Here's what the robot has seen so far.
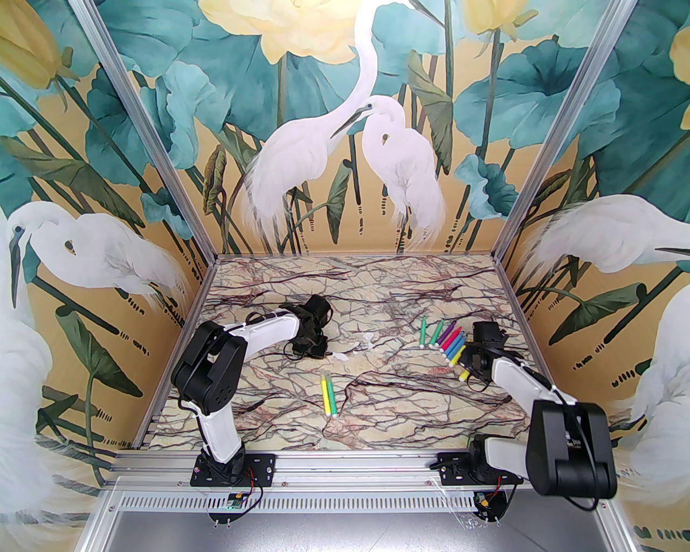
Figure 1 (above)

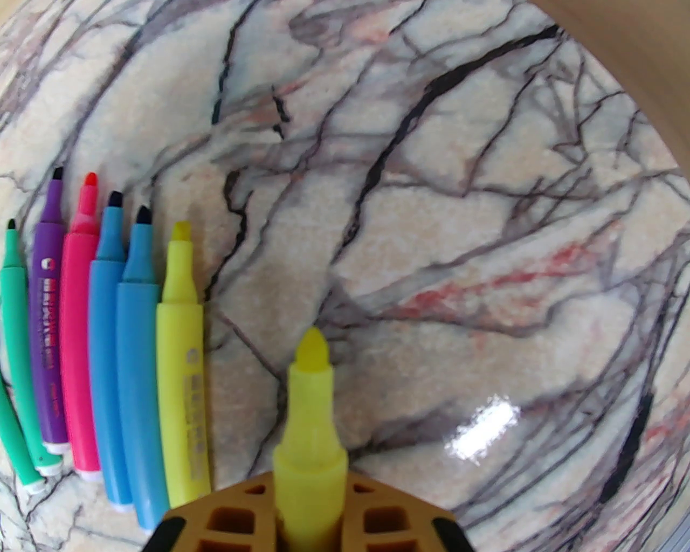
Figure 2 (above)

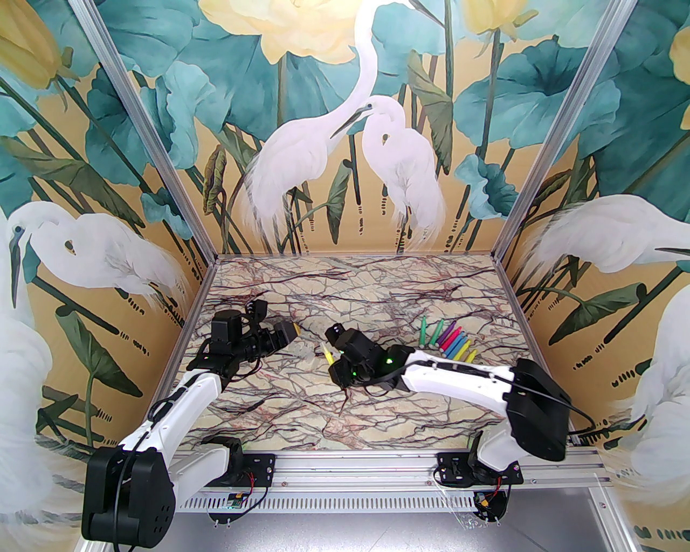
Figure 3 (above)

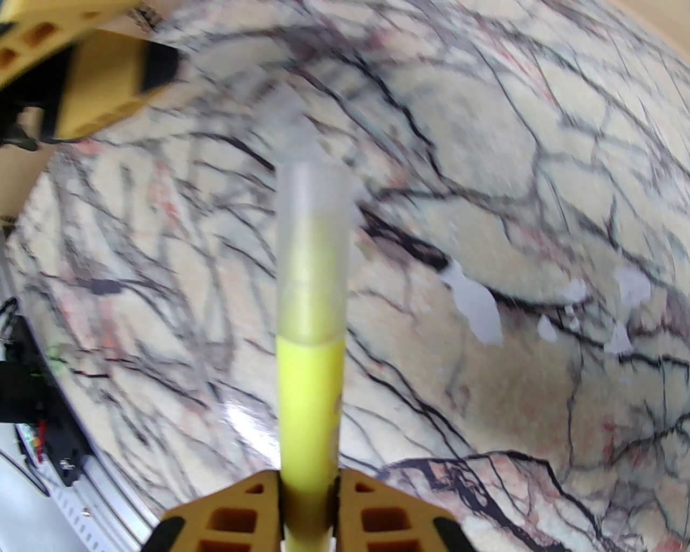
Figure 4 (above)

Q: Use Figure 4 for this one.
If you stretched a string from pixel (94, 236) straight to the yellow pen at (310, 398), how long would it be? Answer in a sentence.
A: My estimate is 306 millimetres.
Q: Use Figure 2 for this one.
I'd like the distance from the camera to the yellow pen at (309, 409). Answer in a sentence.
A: The depth is 59 millimetres.
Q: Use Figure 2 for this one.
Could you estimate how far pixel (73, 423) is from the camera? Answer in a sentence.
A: It's 106 millimetres away.
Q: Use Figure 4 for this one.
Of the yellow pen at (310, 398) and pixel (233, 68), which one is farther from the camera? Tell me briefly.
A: Probably pixel (233, 68).
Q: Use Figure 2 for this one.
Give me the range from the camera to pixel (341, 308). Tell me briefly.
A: 108 millimetres.
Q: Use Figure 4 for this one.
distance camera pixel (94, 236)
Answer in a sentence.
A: Its depth is about 292 millimetres.
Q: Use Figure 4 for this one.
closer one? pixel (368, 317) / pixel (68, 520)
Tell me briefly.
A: Should be pixel (368, 317).
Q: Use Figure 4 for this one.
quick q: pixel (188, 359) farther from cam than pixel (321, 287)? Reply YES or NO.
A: YES.
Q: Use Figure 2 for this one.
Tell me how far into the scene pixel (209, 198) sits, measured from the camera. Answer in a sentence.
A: I'd say 116 millimetres.
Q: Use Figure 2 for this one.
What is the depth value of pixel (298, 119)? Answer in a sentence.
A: The camera is 113 millimetres from pixel (298, 119).
